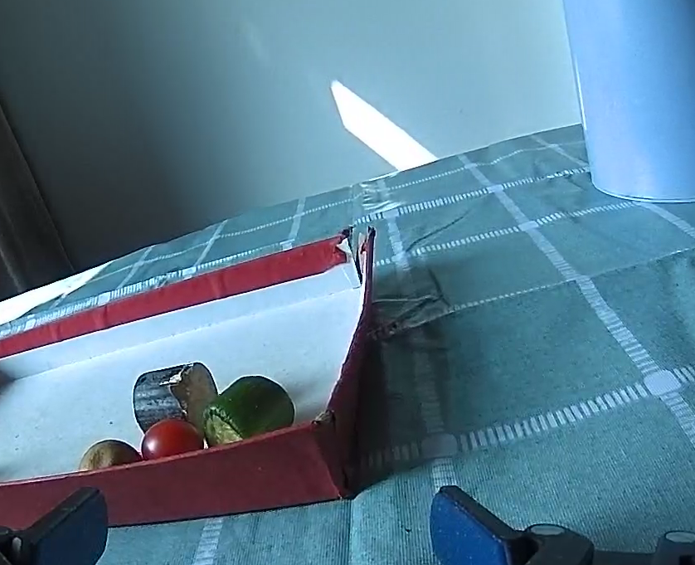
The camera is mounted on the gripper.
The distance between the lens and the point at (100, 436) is 30.2 cm.
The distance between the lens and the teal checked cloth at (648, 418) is 20.0 cm.
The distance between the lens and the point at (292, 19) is 105.9 cm.
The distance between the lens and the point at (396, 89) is 106.5 cm.
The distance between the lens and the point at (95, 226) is 134.4 cm.
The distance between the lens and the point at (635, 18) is 35.1 cm.
